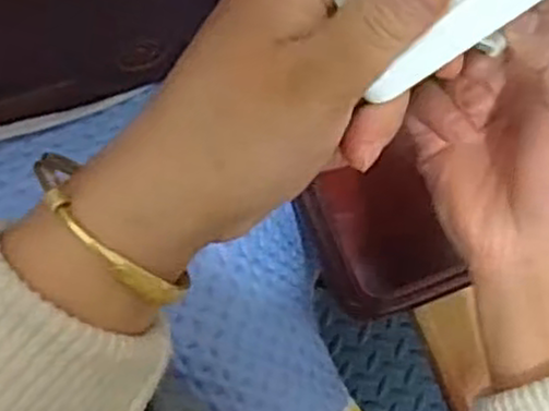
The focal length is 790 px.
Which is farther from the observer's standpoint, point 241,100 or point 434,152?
point 434,152

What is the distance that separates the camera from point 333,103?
223mm

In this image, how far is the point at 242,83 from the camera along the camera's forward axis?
0.220 metres

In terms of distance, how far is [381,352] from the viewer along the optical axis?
892 mm

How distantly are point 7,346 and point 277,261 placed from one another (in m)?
0.274

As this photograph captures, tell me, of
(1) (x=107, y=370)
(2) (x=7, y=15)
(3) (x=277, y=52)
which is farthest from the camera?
(2) (x=7, y=15)

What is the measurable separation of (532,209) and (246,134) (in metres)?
0.118

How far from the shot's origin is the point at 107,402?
26.4 cm

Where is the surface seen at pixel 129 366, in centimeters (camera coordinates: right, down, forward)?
(-4.5, 5.1, 26.2)

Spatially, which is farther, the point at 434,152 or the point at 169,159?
the point at 434,152

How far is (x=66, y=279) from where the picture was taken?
0.245 m

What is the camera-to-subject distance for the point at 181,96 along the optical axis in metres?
0.227

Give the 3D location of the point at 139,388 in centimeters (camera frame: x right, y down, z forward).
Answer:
(-4.3, 6.0, 27.1)

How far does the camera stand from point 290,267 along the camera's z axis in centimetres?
50.8

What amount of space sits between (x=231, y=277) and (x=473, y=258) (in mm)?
204

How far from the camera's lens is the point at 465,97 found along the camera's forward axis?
0.928ft

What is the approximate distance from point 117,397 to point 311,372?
244 mm

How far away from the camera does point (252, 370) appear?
0.470 meters

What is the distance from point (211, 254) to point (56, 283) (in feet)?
0.757

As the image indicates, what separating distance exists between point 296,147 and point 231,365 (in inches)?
10.28

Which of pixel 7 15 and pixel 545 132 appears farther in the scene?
pixel 7 15

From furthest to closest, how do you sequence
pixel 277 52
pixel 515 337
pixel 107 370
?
pixel 515 337 → pixel 107 370 → pixel 277 52

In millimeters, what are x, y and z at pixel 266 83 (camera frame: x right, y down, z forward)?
(-2, -34, 220)
